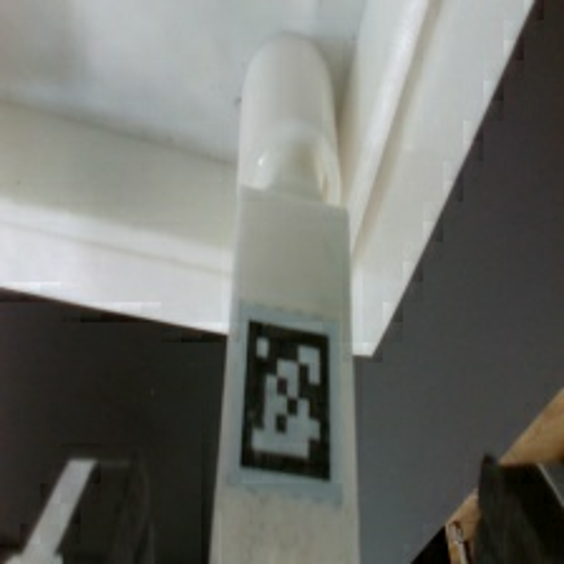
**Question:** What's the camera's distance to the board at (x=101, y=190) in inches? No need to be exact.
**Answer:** 5 inches

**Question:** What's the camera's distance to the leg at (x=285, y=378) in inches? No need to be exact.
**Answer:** 4 inches

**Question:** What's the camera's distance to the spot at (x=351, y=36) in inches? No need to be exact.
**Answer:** 5 inches

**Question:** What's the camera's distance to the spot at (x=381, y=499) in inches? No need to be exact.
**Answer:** 12 inches

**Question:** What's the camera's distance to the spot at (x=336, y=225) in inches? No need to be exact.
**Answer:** 4 inches

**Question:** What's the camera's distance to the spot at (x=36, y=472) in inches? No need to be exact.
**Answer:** 11 inches

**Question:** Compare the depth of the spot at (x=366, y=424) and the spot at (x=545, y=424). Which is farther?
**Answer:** the spot at (x=545, y=424)

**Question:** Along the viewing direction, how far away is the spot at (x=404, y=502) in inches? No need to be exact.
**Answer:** 12 inches

